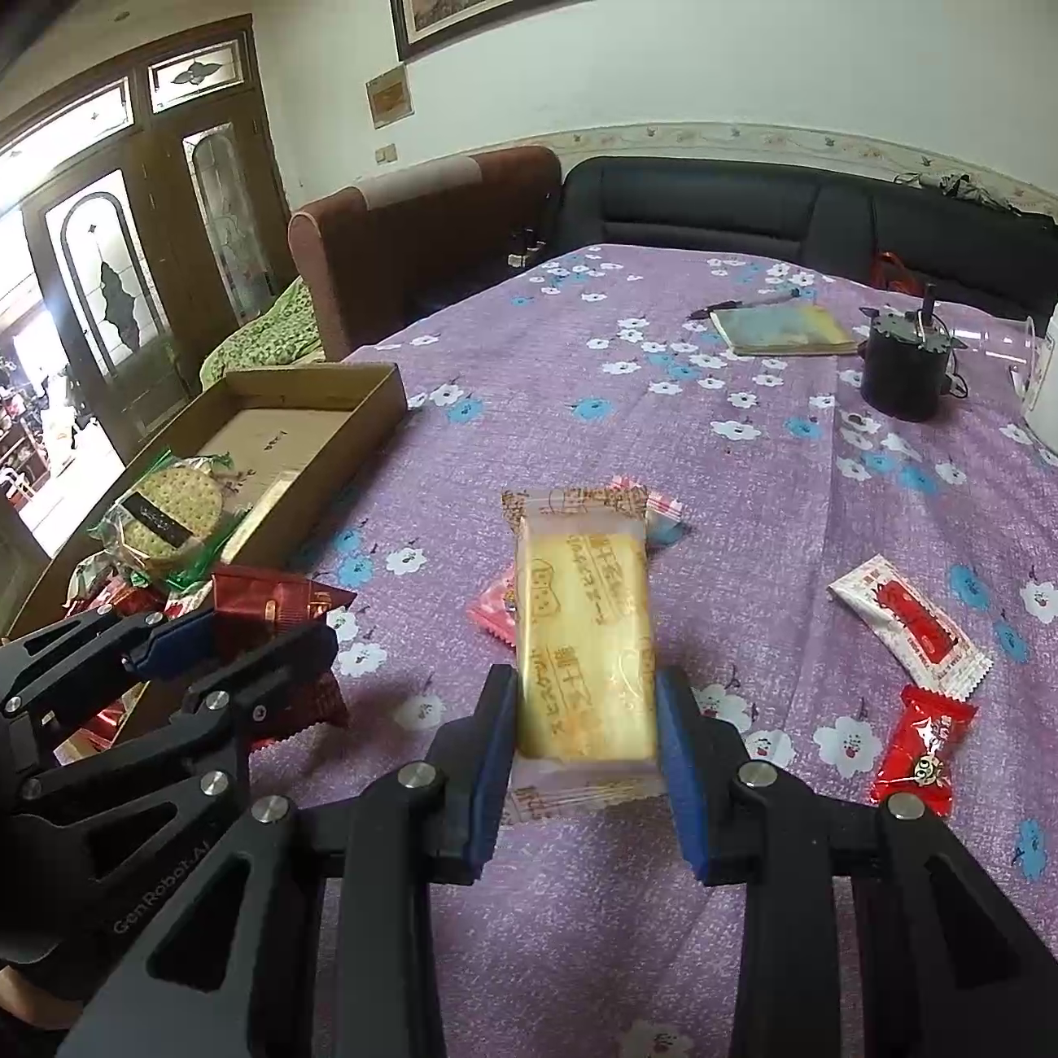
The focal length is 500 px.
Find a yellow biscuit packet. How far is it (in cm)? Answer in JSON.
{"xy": [583, 648], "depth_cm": 12.3}
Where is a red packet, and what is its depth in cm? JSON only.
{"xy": [932, 725], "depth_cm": 13.0}
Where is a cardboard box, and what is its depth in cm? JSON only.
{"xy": [299, 427], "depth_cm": 32.1}
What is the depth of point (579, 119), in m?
1.29
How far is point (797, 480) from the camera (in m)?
0.23
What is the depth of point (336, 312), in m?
1.10
